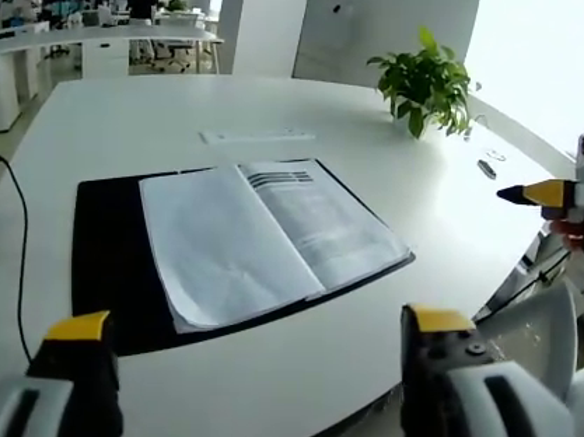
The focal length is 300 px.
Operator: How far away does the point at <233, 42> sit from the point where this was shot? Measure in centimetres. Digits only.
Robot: 253.3
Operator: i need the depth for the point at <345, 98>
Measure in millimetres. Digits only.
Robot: 1165
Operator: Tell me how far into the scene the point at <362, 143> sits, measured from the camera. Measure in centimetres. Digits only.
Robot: 79.9
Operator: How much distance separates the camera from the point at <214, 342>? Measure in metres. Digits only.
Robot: 0.288
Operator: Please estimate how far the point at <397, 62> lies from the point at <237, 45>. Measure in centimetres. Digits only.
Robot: 220.5
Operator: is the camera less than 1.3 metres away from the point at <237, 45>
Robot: no
